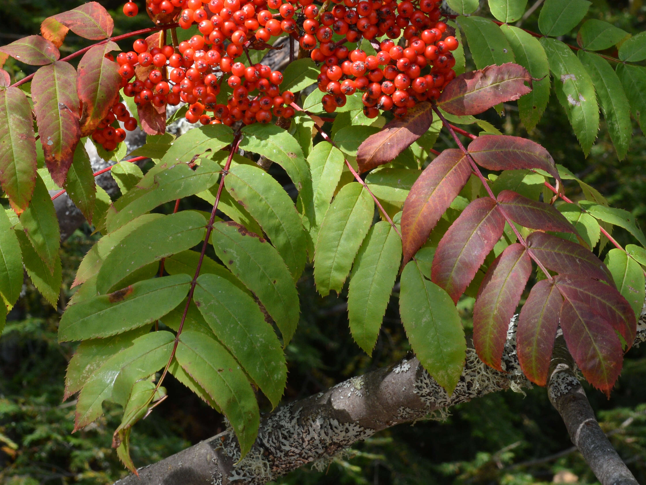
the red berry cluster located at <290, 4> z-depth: 45.1 centimeters
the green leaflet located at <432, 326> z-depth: 41.1 centimeters
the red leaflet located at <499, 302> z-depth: 39.7 centimeters
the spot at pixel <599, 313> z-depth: 38.1 centimeters
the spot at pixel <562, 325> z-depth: 38.3 centimeters
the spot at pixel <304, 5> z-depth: 45.1 centimeters
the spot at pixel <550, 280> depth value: 39.6 centimeters
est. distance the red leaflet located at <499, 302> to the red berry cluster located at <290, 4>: 18.8 centimeters
